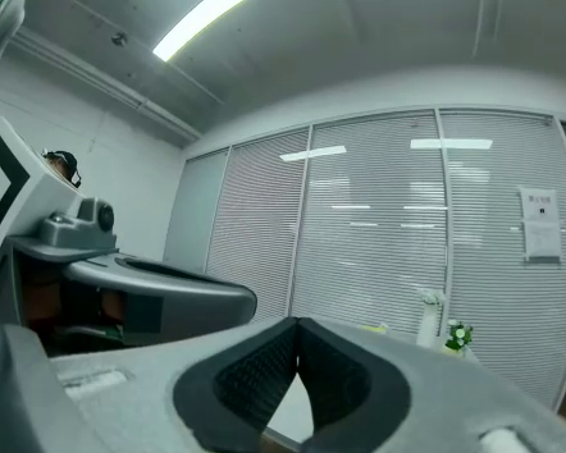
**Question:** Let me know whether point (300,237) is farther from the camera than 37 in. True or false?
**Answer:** true

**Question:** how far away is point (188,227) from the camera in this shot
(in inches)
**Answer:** 102.4 in

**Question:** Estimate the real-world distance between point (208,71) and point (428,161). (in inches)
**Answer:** 131.2 in

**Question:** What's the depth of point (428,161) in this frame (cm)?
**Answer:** 118.0 cm

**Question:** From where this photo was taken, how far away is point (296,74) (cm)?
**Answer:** 215.5 cm

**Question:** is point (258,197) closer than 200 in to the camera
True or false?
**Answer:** true

